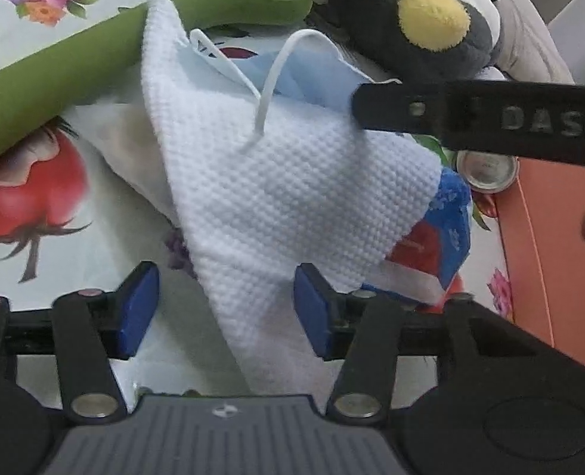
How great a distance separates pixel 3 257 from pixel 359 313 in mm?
124

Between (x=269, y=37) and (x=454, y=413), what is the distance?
1.005 feet

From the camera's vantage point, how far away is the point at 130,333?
10.2 cm

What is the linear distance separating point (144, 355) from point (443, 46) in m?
0.293

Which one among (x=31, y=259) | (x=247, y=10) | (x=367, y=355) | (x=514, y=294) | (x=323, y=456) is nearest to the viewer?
(x=323, y=456)

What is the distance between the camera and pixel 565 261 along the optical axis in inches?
11.94

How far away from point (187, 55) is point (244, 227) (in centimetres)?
8.8

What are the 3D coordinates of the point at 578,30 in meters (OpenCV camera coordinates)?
(1.414, -0.893, 1.631)

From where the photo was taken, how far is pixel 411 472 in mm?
53

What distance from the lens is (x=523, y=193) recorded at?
0.380 metres

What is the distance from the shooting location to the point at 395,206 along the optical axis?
194 mm

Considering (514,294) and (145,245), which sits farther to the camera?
(514,294)

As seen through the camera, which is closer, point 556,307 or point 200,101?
point 200,101

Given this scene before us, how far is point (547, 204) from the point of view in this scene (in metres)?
0.347

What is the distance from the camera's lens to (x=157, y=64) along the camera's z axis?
0.571 ft

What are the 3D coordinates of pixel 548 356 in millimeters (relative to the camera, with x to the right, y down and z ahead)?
(49, 24, 73)

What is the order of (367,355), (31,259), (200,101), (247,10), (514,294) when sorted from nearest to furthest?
(367,355)
(31,259)
(200,101)
(247,10)
(514,294)

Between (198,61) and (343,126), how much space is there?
2.80 inches

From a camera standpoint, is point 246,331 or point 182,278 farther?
point 182,278

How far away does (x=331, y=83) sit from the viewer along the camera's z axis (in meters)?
0.179

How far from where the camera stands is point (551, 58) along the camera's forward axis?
2.622 feet

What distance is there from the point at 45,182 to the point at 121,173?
0.033 m

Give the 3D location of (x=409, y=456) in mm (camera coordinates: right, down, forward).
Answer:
(17, 31, 55)
